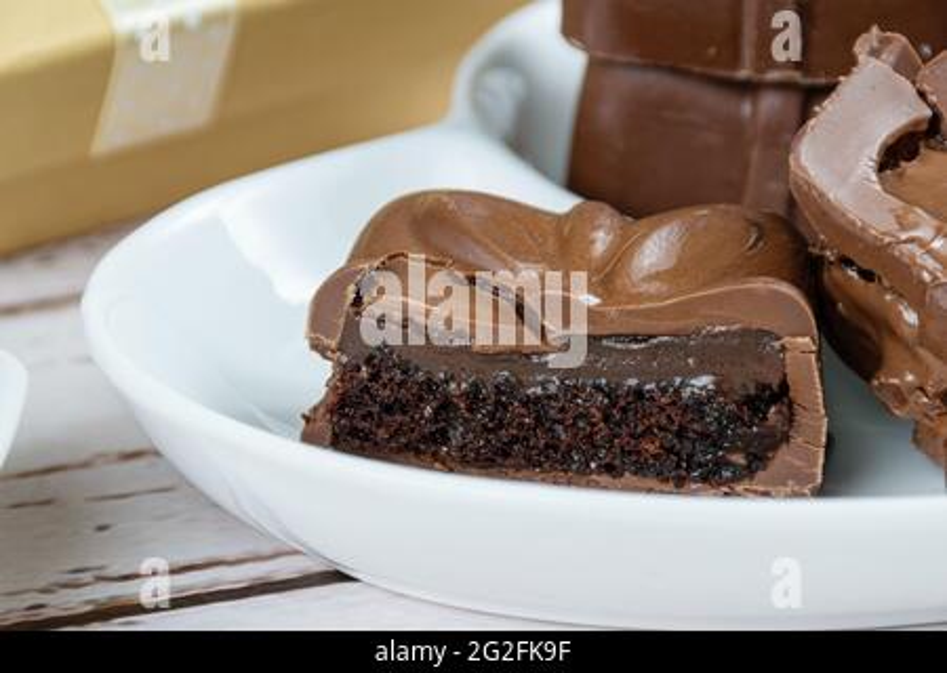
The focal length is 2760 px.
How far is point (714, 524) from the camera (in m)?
0.24
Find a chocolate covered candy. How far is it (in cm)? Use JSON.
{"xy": [577, 352], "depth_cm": 25.9}
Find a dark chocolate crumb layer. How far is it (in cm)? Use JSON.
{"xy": [554, 423], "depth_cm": 26.2}
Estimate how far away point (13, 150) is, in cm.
32.0
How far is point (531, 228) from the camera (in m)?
0.27
